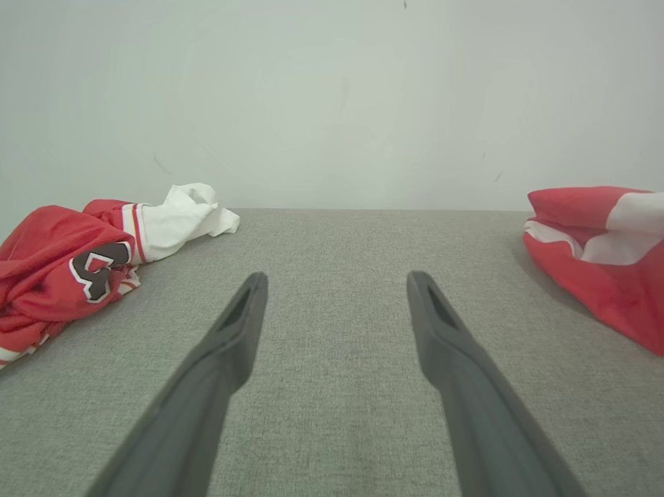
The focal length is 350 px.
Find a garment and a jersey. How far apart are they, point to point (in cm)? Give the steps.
Garment: at (655, 258), depth ≈ 22.6 cm
Jersey: at (39, 279), depth ≈ 24.4 cm
Gap across the image ≈ 43.4 cm
Depth gap = 24.4 − 22.6 = 1.8 cm
Total distance = √(gap across the image² + depth gap²) = √(43.4² + 1.8²) = 43.4 cm
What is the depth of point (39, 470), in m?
0.176
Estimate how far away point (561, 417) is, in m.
0.194
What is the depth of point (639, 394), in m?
0.203
